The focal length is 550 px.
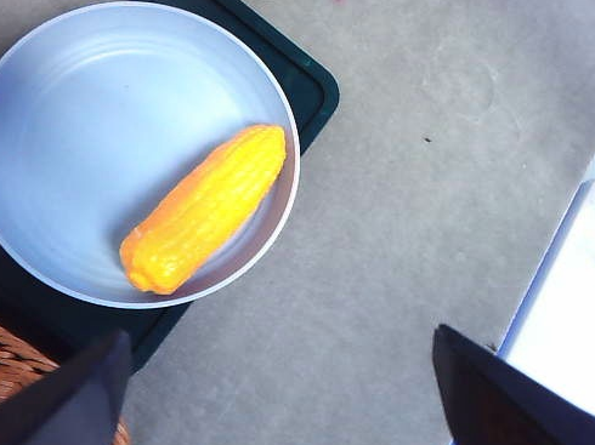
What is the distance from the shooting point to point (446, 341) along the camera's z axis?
0.114 m

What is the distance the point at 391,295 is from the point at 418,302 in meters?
0.021

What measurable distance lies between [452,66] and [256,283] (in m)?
0.248

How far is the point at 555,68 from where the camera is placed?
490 mm

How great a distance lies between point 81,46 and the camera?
1.220 ft

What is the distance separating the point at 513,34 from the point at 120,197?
0.361 m

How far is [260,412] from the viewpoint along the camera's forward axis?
36.2cm

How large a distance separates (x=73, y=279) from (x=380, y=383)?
215 mm

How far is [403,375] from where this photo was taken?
39.3 centimetres

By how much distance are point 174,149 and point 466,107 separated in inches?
9.53

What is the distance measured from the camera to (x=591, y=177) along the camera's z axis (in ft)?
1.561

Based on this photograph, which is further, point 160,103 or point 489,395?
point 160,103

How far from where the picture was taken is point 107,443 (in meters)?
0.110

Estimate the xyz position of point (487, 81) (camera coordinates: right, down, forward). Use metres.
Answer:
(0.160, -0.119, 0.468)

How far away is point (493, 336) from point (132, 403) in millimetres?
260

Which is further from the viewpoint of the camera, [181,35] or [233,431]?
[181,35]

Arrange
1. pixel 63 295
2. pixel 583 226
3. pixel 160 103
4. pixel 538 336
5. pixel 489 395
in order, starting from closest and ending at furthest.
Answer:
1. pixel 489 395
2. pixel 63 295
3. pixel 160 103
4. pixel 538 336
5. pixel 583 226

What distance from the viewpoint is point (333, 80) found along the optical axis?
1.394ft

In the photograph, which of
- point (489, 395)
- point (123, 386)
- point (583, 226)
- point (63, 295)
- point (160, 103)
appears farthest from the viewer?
point (583, 226)

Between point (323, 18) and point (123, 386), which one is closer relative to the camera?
point (123, 386)

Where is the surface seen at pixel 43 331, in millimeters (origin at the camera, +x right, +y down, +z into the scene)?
(-155, 66, 335)

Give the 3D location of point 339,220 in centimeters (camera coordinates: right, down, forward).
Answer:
(3.1, -0.2, 40.7)

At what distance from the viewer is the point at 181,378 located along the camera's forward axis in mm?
354
